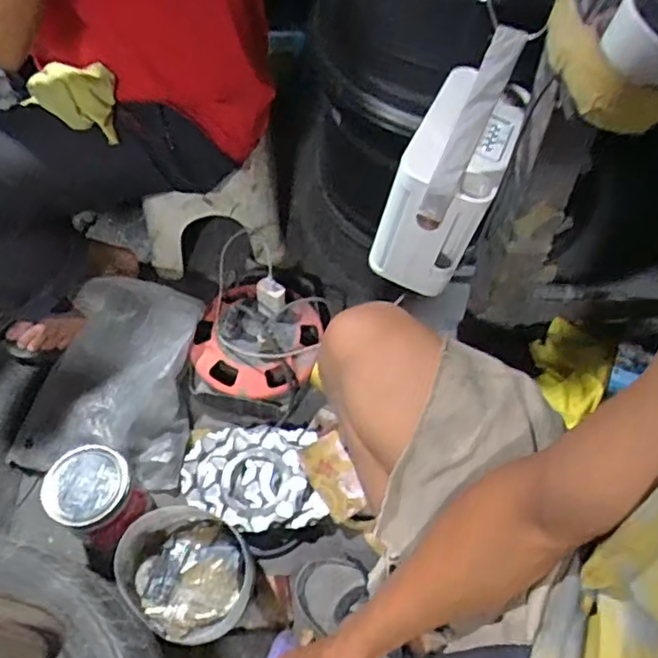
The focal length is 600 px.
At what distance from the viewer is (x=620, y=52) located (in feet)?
1.410

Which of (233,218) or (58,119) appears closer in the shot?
(58,119)

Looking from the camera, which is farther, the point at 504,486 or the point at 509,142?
the point at 509,142

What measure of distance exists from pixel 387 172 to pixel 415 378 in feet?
1.683

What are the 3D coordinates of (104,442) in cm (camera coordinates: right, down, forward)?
(-31.6, 15.9, 84.3)

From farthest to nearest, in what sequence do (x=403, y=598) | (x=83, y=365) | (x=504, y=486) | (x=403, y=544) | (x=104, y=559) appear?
(x=83, y=365), (x=104, y=559), (x=403, y=544), (x=403, y=598), (x=504, y=486)

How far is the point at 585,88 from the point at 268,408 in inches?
22.78

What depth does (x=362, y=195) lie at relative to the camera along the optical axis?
1.072 m

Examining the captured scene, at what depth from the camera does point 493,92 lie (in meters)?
0.533

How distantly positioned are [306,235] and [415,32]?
1.229 feet

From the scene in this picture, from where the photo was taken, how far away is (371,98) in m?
0.835

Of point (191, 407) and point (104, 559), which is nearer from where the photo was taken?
point (104, 559)

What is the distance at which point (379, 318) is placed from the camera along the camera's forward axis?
574 mm

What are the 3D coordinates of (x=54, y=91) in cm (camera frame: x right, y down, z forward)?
(-31.2, -27.0, 68.3)

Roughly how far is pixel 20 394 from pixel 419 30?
802 mm

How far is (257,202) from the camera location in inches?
37.55

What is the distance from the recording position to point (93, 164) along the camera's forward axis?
732mm

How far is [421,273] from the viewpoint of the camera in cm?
66.2

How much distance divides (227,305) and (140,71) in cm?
35.5

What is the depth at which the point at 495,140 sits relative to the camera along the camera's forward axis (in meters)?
0.620

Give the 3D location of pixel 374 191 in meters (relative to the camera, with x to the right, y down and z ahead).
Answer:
(0.079, -0.238, 1.041)

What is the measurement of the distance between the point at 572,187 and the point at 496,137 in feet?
0.308

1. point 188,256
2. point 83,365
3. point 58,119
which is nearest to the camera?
point 58,119
